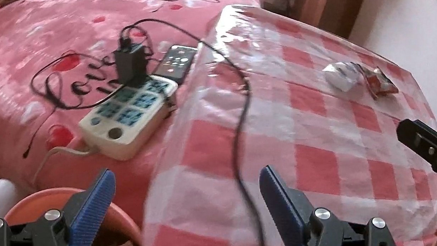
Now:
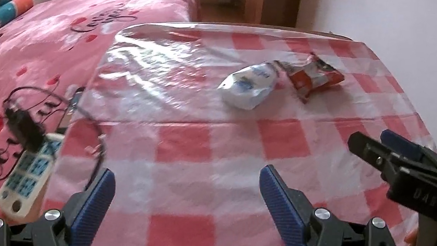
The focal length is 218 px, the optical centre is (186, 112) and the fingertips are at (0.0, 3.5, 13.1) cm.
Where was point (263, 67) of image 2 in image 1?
[351, 65]
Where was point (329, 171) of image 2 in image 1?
[392, 147]
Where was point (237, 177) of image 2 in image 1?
[344, 131]
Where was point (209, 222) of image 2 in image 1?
[334, 156]
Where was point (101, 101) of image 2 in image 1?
[234, 54]
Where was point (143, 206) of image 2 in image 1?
[289, 136]
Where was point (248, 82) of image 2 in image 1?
[342, 73]
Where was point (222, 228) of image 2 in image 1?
[341, 162]
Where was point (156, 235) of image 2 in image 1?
[301, 159]
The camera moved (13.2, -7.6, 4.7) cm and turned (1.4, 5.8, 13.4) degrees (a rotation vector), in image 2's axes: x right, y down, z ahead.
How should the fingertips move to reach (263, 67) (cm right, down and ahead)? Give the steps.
Same point in image 1: (351, 65)
Lens distortion: too large to triangulate
Depth ≈ 28.3 cm
Right of the camera ≈ 10.6 cm
Down from the camera ≈ -6.2 cm
From the fingertips = (right, down, depth) − fingertips = (10.6, -6.2, 28.3) − (0.0, 3.5, 13.1) = (10.6, -9.7, 15.2) cm
Would the fingertips close on that exact spot? no
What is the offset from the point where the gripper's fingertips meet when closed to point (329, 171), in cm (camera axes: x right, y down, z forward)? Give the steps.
Same point in image 1: (392, 147)
Lens distortion: too large to triangulate
Depth ≈ 19.2 cm
Right of the camera ≈ 15.4 cm
Down from the camera ≈ 6.4 cm
From the fingertips = (right, down, depth) − fingertips = (15.4, 6.4, 19.2) − (0.0, 3.5, 13.1) = (15.4, 2.9, 6.1) cm
Would the fingertips close on that exact spot? no
